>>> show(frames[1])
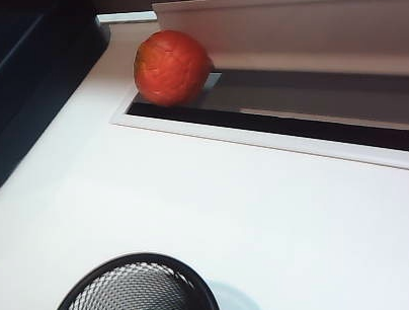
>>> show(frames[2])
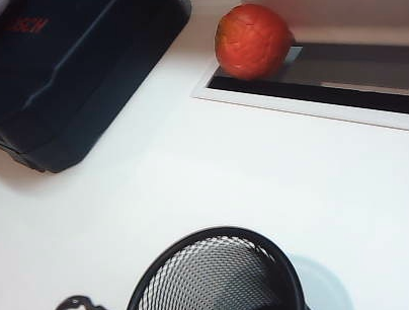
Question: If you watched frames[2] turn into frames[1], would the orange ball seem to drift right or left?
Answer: left

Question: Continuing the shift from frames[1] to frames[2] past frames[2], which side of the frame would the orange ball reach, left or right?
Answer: right

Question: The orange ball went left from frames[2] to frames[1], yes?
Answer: yes

